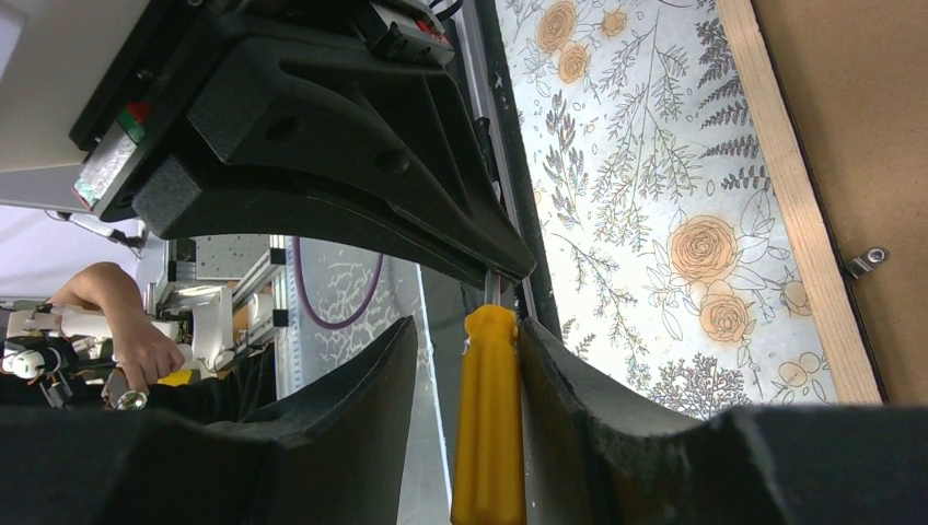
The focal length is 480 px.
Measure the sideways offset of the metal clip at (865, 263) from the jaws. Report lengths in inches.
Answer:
Right: 7.0 in
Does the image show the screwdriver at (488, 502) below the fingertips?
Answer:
Yes
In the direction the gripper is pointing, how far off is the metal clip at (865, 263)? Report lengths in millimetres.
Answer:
54 mm
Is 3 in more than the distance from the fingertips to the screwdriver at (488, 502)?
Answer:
Yes
